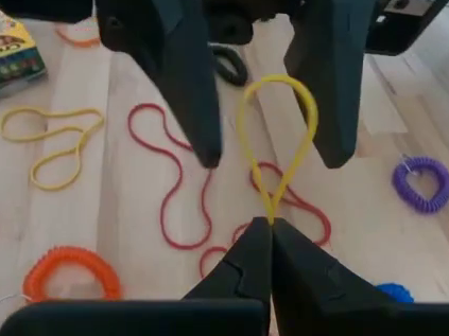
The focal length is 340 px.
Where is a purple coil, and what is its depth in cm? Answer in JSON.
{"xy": [425, 164], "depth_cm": 29.1}
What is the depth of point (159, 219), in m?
0.243
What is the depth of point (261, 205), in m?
0.258
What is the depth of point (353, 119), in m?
0.104
